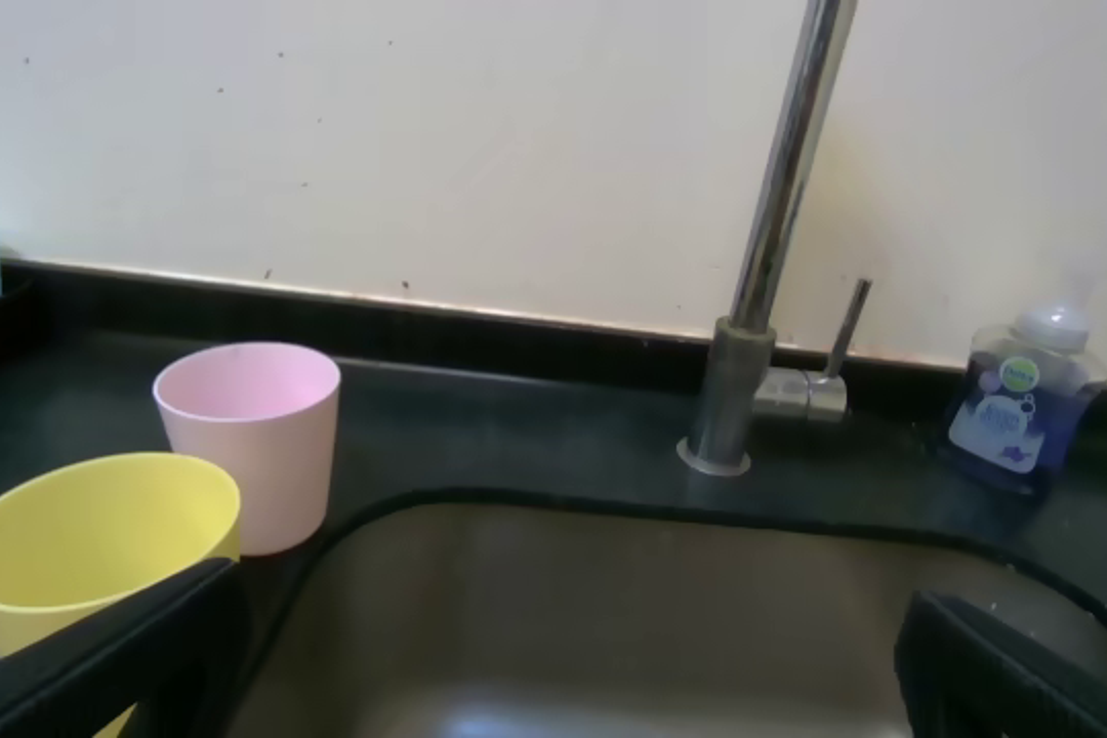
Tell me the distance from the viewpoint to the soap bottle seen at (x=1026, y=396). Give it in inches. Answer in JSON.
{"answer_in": 15.2}
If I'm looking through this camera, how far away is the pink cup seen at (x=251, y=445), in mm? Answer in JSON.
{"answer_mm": 266}
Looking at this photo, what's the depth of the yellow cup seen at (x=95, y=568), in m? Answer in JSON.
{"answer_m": 0.235}
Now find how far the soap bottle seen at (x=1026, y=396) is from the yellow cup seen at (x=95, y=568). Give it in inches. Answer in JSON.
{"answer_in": 18.2}
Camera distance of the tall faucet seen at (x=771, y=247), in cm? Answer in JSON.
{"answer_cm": 34.3}
